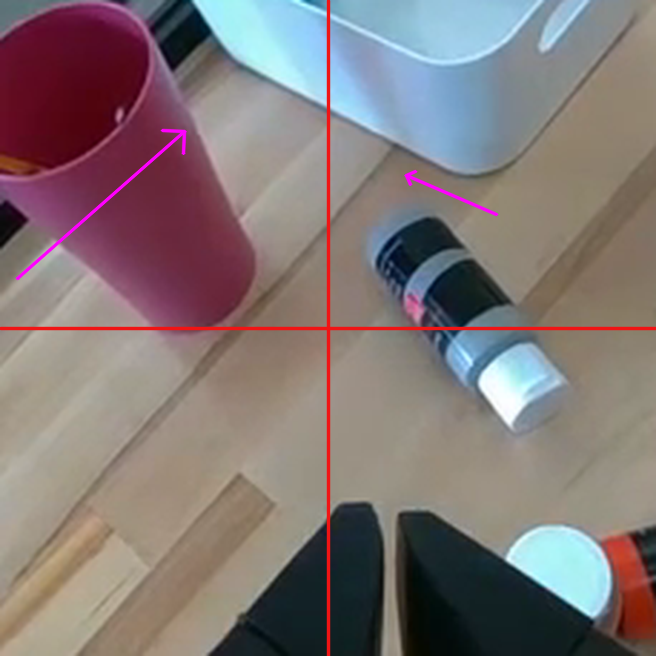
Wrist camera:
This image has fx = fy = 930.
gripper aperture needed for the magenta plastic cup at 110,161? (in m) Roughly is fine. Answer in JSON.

{"answer_m": 0.07}

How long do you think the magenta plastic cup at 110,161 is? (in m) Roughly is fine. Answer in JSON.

{"answer_m": 0.14}

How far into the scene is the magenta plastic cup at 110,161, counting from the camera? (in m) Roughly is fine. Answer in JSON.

{"answer_m": 0.30}

